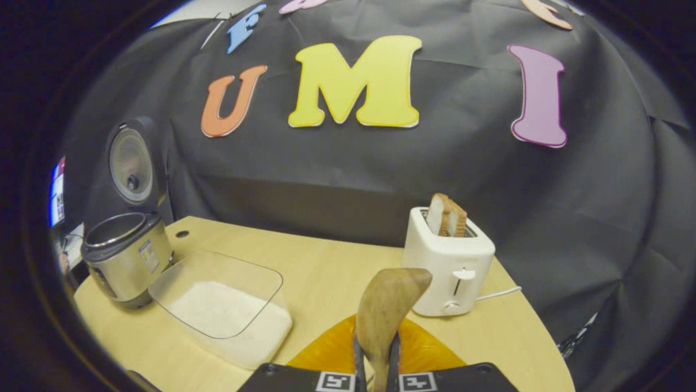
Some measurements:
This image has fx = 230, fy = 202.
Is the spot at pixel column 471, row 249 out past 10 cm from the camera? Yep.
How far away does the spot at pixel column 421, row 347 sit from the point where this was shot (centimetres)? I'd say 8.0 cm.
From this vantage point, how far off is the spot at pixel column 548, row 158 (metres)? Maybe 0.369 m.
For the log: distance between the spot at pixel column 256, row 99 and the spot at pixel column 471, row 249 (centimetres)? About 71.8 cm, straight-line.
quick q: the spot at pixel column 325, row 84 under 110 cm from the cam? Yep.
